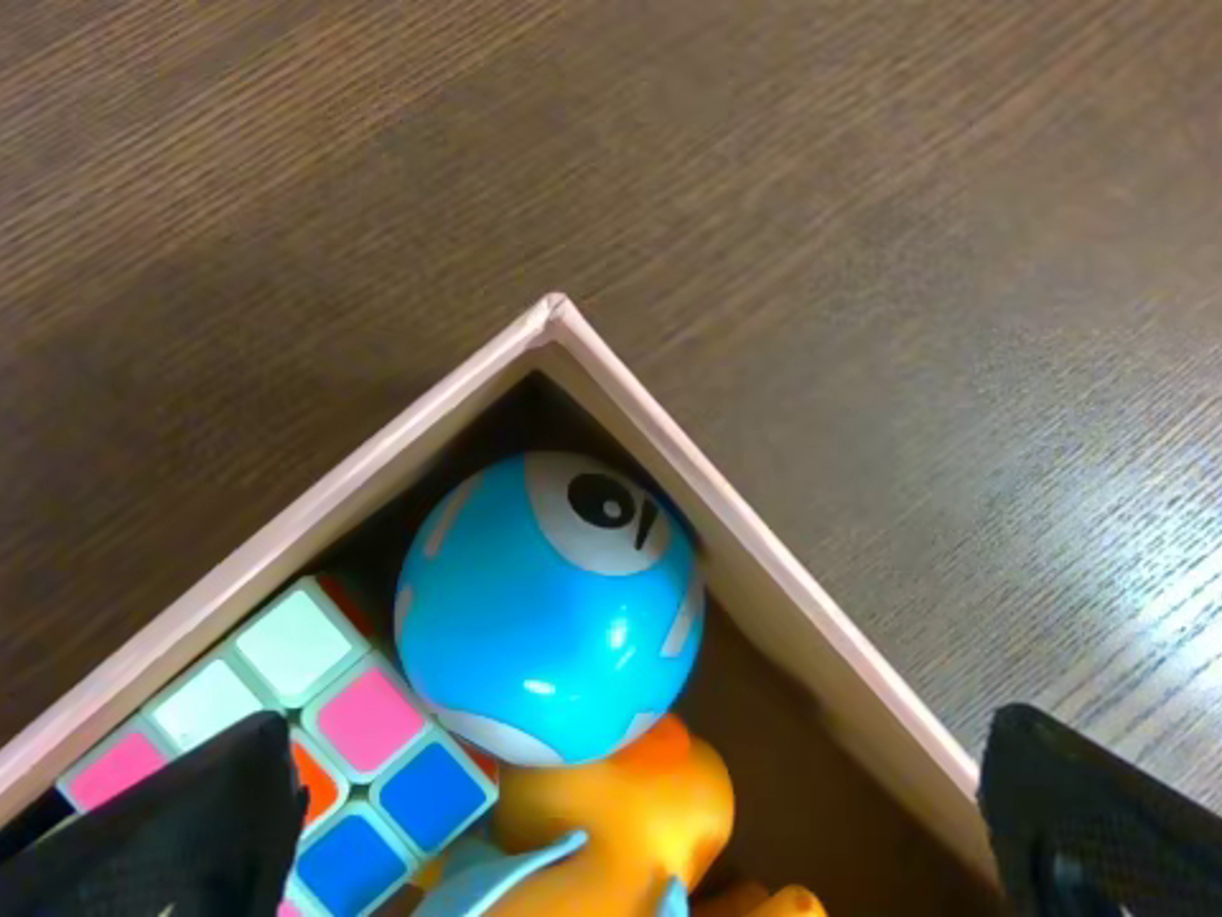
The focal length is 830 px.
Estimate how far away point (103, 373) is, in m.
0.203
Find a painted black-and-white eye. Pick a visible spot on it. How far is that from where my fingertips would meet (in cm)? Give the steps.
Where the fingertips would meet: at (640, 753), depth ≈ 9.5 cm
Painted black-and-white eye: at (594, 518), depth ≈ 14.5 cm
Ahead = object depth - fingertip depth = 14.5 - 9.5 = 5.0 cm
Right of the fingertips ≈ -0.9 cm
Down from the fingertips ≈ -2.4 cm
Distance = √(ahead² + right² + down²) = √(5.0² + (-0.9)² + (-2.4)²) = 5.6 cm
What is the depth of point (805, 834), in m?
0.223
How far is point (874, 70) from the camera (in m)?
0.242
